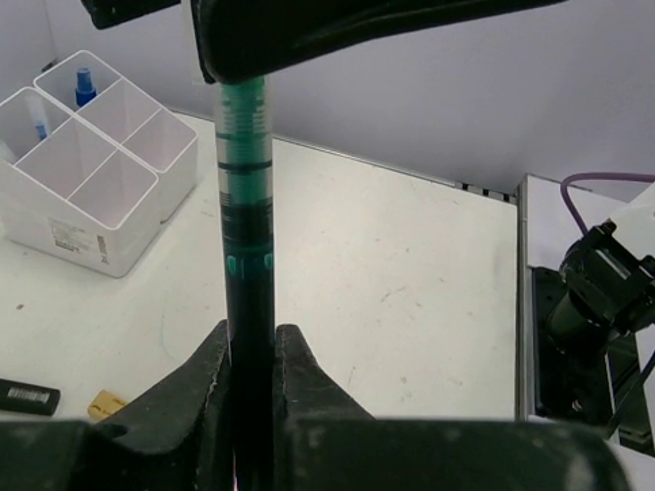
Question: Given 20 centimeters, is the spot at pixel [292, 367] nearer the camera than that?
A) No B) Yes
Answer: B

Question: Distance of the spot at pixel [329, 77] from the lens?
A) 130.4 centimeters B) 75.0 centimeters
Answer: B

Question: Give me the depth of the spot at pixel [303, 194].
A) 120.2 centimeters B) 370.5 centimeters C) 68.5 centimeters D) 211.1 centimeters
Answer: C

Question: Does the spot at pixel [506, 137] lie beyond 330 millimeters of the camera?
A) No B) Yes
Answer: B

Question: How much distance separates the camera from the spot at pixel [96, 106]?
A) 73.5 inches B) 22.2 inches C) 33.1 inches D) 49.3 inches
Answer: B

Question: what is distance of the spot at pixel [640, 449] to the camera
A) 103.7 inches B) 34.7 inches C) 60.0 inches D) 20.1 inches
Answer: D

